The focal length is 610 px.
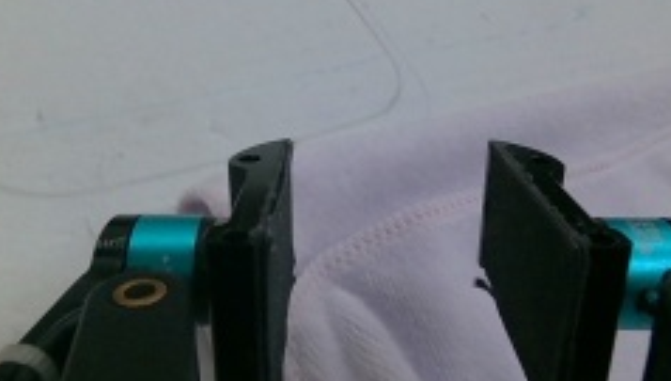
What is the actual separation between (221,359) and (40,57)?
0.453ft

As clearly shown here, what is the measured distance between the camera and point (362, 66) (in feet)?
0.715

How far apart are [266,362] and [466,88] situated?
16.9cm

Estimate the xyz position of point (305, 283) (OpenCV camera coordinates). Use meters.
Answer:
(-0.007, 0.023, 0.152)

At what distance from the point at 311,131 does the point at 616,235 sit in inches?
4.95

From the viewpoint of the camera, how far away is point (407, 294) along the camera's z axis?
0.162 meters

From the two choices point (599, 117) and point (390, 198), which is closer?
point (390, 198)

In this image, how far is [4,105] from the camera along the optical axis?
0.541 ft

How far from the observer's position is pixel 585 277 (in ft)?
0.246

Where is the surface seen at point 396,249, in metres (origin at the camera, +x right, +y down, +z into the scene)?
(0.017, 0.016, 0.170)

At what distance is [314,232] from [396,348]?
40 mm

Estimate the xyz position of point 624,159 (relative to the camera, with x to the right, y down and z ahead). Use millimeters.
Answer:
(108, -12, 229)

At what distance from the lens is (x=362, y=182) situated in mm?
184

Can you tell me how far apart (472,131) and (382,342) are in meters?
0.097

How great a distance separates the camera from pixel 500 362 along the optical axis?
15.8 cm

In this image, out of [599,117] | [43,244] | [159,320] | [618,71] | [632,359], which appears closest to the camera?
[159,320]

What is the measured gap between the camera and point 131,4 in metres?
0.203

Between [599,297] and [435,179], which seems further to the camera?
[435,179]

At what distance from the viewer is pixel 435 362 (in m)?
0.149

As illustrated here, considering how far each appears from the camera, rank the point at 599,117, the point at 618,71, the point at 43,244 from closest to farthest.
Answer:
the point at 43,244 < the point at 599,117 < the point at 618,71

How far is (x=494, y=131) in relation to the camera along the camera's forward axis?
8.55 inches

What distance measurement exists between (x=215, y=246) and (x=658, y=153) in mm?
216

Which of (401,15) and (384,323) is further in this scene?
(401,15)
